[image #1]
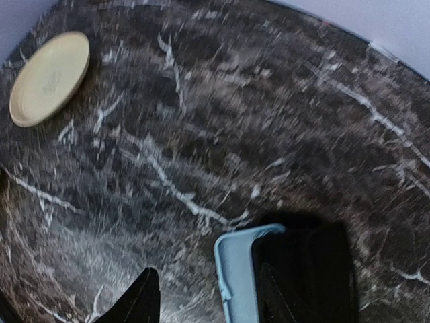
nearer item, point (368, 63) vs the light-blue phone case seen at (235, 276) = light-blue phone case seen at (235, 276)
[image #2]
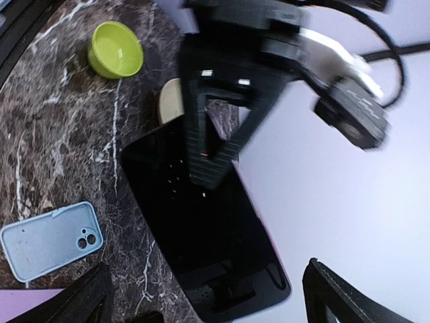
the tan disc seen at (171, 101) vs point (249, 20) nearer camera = point (249, 20)
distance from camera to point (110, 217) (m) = 0.349
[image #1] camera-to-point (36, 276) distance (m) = 0.249
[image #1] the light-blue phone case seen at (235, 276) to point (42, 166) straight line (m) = 0.320
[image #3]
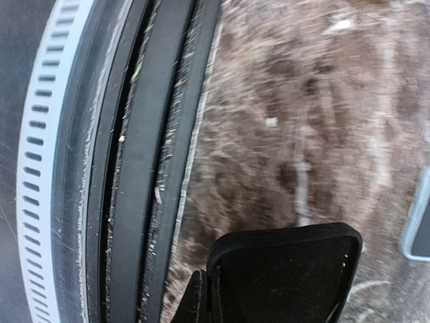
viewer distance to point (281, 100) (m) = 0.125
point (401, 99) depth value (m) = 0.122
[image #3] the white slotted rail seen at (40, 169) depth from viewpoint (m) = 0.129
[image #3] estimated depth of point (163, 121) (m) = 0.128
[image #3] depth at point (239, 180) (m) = 0.129
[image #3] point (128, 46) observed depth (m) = 0.123
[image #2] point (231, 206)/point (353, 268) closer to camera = point (231, 206)
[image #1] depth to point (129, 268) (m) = 0.243
